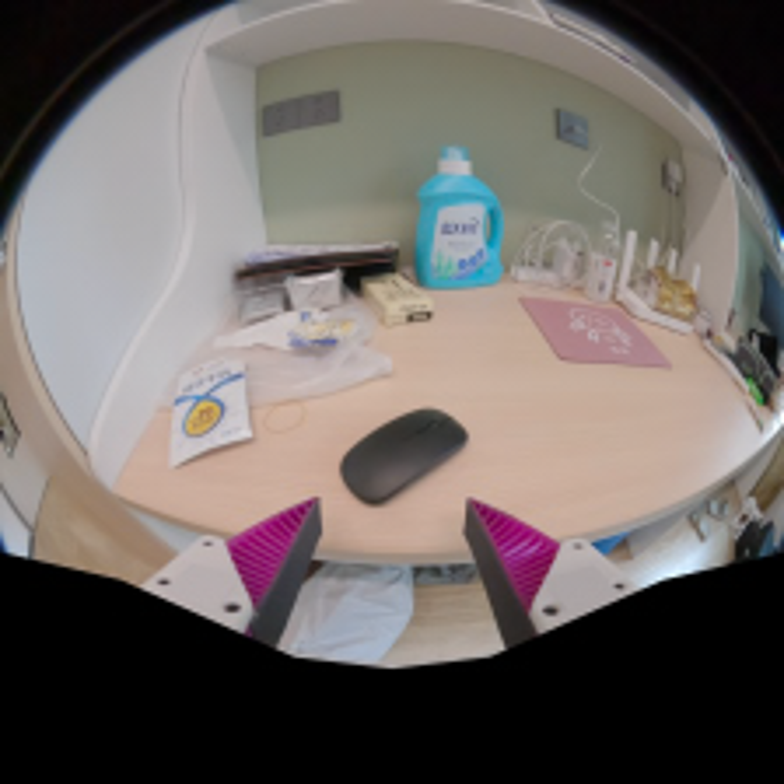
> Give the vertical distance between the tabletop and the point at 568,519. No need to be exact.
0 centimetres
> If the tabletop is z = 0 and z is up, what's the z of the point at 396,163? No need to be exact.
24 centimetres
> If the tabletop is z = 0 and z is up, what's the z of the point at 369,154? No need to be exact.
27 centimetres
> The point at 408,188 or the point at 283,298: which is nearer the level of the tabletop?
The point at 283,298
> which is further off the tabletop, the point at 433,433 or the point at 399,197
The point at 399,197
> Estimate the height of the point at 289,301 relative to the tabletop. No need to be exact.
3 centimetres
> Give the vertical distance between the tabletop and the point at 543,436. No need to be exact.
0 centimetres
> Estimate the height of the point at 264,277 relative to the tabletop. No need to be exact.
6 centimetres
